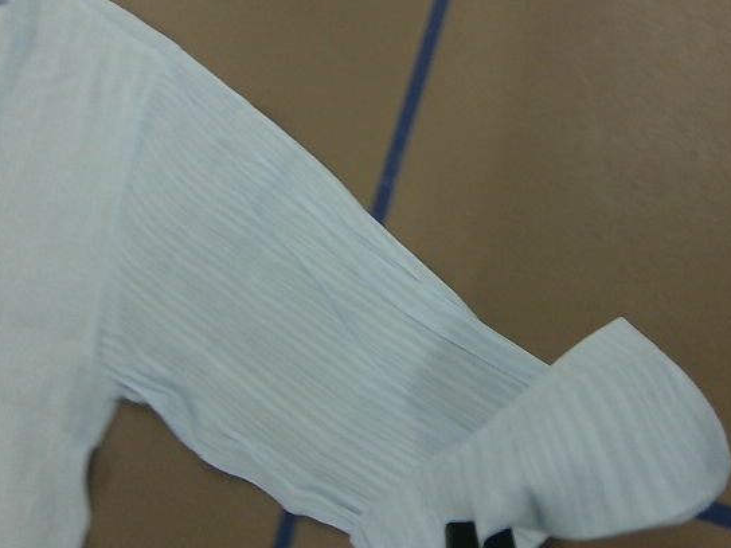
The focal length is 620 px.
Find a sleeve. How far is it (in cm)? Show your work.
Location: (290, 340)
Endpoints: (169, 425), (362, 209)
Span in the image = √((362 - 169)² + (425 - 209)²) = 290 px
Actual span ≈ 15.9 cm
Distance = focal length · actual span / span in the image = 620 · 15.9 / 290 = 34.0 cm
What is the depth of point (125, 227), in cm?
37.1
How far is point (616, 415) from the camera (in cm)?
20.8
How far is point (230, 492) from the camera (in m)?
0.327
